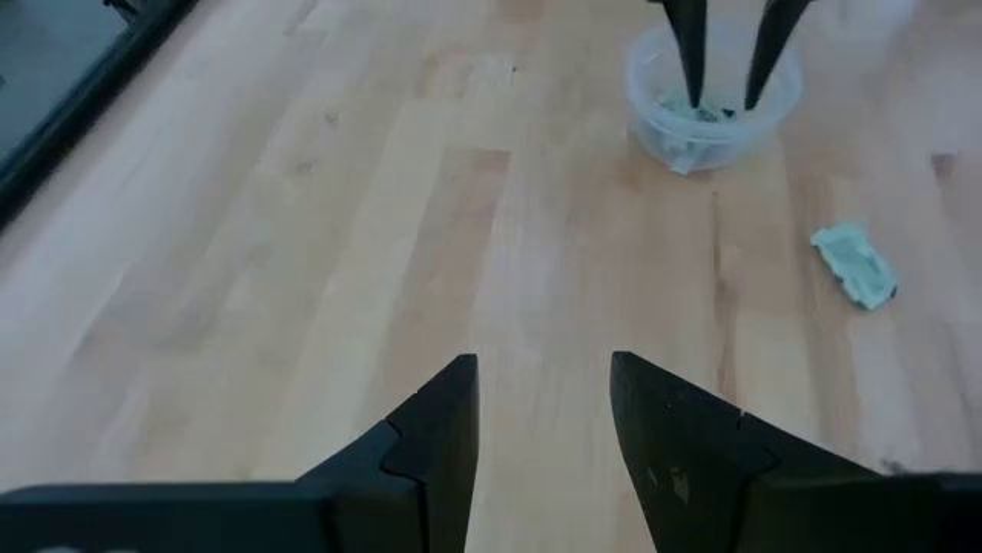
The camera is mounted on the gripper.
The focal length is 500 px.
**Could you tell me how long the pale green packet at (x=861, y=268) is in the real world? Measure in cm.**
5.2

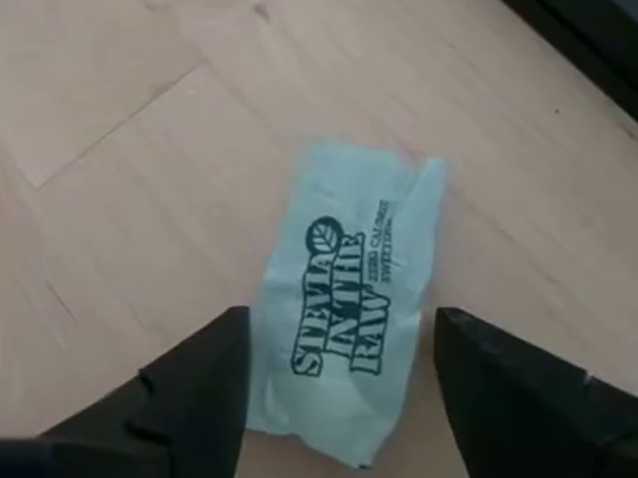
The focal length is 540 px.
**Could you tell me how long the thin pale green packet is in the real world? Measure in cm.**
5.8

